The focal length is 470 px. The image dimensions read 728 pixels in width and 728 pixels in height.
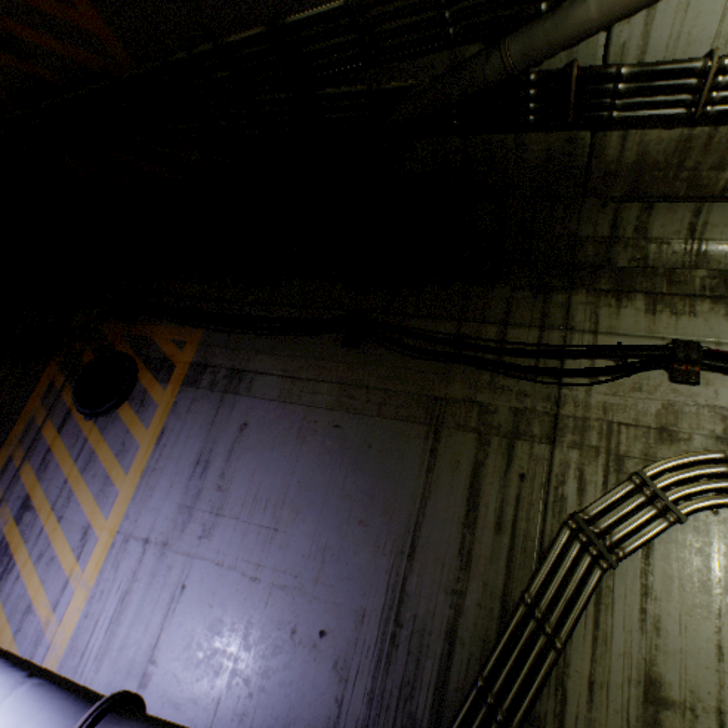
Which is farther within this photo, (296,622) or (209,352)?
(209,352)

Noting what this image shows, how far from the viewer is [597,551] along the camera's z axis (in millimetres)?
3403

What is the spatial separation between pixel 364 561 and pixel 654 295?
349 cm

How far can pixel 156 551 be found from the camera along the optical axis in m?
4.53

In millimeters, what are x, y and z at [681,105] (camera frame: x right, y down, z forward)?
(2230, -1806, 3268)

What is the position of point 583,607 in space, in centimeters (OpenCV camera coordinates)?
(156, 174, 328)

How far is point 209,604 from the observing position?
4157mm

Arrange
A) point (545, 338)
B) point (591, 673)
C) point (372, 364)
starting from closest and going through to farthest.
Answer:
point (591, 673), point (545, 338), point (372, 364)

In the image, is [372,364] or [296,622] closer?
[296,622]

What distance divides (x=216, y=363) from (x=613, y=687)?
14.9 feet

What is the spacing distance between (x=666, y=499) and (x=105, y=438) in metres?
5.43

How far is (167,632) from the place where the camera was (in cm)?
416

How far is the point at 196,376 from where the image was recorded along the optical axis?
534 cm

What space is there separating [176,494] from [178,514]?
0.19 metres

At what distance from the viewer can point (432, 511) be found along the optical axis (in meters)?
3.95

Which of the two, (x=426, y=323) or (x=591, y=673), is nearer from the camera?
(x=591, y=673)

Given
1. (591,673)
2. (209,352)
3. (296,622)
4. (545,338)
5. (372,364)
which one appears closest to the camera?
(591,673)

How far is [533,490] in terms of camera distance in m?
3.79

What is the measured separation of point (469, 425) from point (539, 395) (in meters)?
0.66

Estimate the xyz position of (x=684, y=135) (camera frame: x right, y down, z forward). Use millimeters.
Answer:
(2455, -1742, 3560)

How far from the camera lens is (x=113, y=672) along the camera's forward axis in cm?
414

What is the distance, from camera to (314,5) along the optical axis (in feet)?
11.4

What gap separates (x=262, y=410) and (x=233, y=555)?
1.39m
